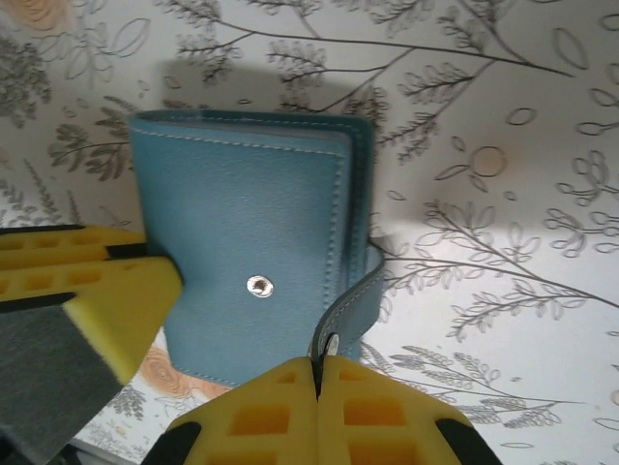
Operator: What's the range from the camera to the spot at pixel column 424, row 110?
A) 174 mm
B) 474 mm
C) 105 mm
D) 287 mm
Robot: C)
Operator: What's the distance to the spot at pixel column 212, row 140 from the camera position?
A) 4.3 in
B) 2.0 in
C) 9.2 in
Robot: A)
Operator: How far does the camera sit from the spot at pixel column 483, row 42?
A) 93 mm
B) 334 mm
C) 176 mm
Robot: A)
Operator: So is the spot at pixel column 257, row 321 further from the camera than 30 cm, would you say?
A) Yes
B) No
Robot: B)
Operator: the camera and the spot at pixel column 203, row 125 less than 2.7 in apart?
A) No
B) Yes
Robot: A)
